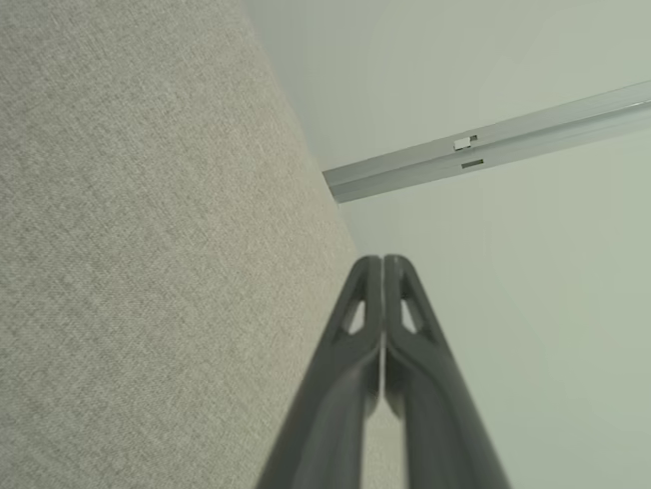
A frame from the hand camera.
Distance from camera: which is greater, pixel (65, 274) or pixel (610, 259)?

It's pixel (610, 259).

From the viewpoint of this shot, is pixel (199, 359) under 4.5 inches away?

no

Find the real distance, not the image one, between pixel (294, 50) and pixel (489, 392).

The distance is about 29.5 inches.

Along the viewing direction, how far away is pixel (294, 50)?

26.9 inches from the camera.

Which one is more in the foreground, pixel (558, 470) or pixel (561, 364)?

Should be pixel (561, 364).

